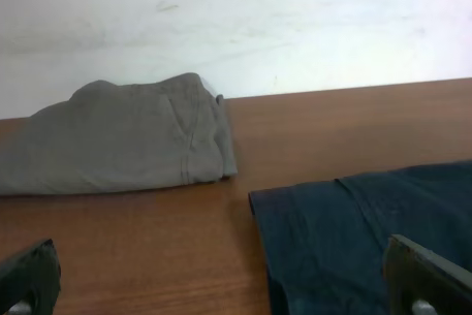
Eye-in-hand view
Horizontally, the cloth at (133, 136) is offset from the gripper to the left.
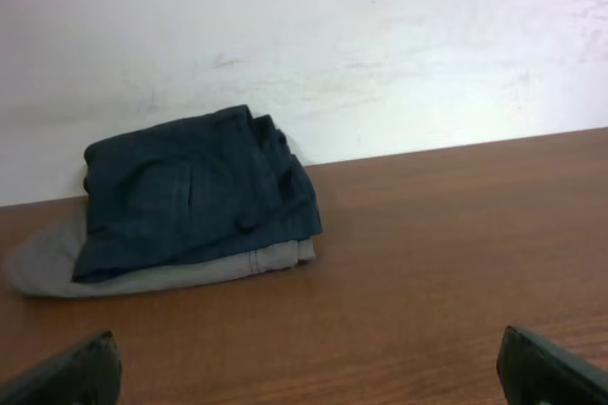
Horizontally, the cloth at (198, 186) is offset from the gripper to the left.
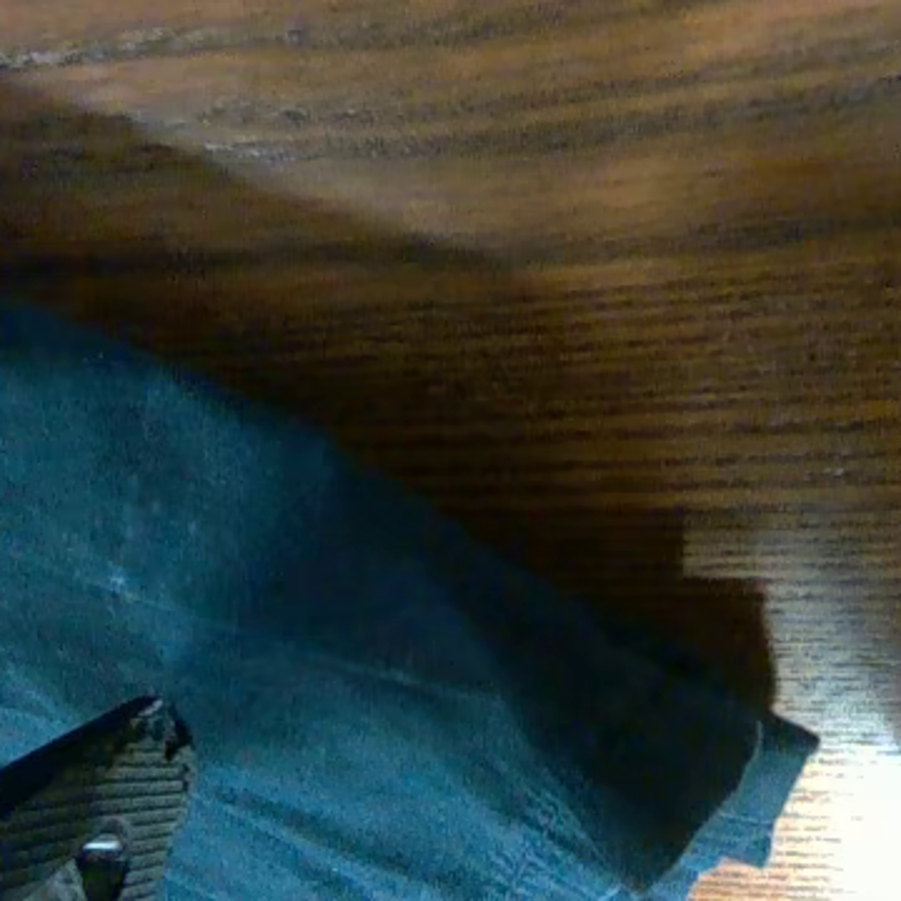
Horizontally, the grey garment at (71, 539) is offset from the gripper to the left.
